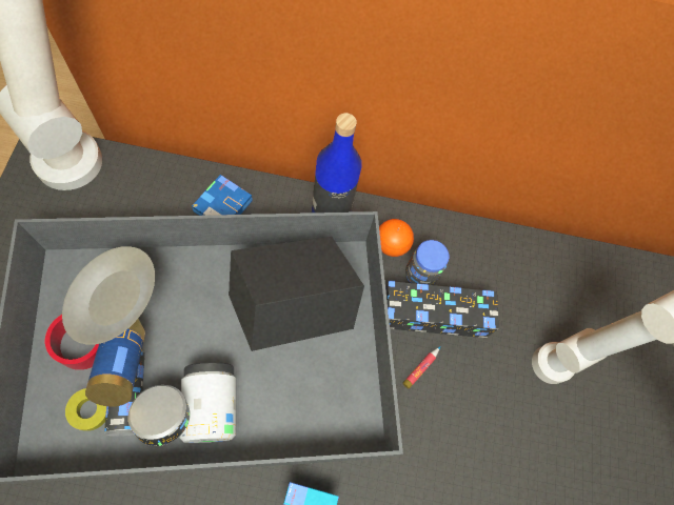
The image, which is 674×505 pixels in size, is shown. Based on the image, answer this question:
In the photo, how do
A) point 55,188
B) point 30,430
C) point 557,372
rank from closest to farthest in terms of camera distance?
point 30,430
point 557,372
point 55,188

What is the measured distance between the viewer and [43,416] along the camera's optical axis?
91.1 centimetres

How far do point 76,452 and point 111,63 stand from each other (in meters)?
0.800

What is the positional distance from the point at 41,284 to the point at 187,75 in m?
0.526

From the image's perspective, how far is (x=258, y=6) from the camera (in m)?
0.992

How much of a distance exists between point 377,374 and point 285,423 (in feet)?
0.588

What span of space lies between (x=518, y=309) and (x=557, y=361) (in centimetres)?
13.4

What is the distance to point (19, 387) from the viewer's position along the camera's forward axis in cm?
90.1

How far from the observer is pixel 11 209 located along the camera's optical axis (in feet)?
3.432

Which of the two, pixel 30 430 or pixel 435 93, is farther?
pixel 435 93

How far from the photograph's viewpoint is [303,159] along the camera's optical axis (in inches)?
56.00

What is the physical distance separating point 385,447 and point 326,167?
47.4 centimetres

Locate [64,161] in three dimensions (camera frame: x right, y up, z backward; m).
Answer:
(-0.500, 0.167, -1.027)

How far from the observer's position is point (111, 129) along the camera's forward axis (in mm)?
1463

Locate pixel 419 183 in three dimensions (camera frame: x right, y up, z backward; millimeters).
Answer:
(211, 176, -1427)

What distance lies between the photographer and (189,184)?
109.9 cm

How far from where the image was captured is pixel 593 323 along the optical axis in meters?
1.061

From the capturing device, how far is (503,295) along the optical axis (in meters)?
1.067

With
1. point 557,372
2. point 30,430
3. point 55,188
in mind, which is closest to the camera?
point 30,430

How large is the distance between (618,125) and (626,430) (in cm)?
57.8

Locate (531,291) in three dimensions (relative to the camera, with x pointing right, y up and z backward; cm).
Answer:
(37.3, -7.6, -107.5)

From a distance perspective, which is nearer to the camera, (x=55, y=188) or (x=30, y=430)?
(x=30, y=430)
